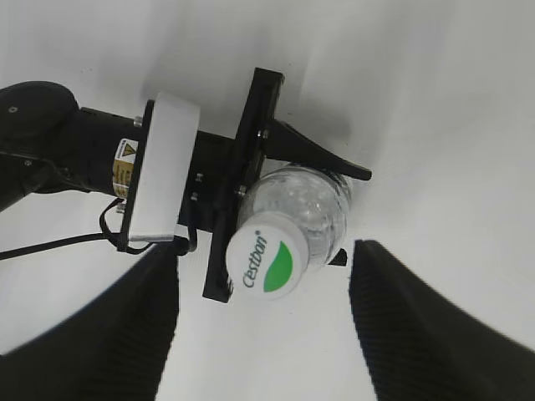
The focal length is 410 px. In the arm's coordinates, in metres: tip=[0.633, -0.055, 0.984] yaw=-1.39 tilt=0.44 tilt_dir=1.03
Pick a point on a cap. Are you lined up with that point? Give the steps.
Cap: pixel (267, 263)
Going straight down, the gripper lands at: (287, 247)
Gap right in the image ≈ -0.006 m
Gap up in the image ≈ -0.006 m
Image right, in the arm's axes = (cos(yaw), sin(yaw)) = (cos(-1.39), sin(-1.39)) = (0.180, -0.984)
Image up, in the arm's axes = (-sin(yaw), cos(yaw)) = (0.984, 0.180)
Move = gap right · image right + gap up · image up = -0.006 · (0.180, -0.984) + (-0.006) · (0.984, 0.180) = (-0.007, 0.005) m
New position = tip + move = (0.633, -0.055) + (-0.007, 0.005) = (0.626, -0.050) m
Length of the move = √((-0.007)² + 0.005²) = 0.009 m
Lined up (within 0.02 m)? 0.009 < 0.02, so yes
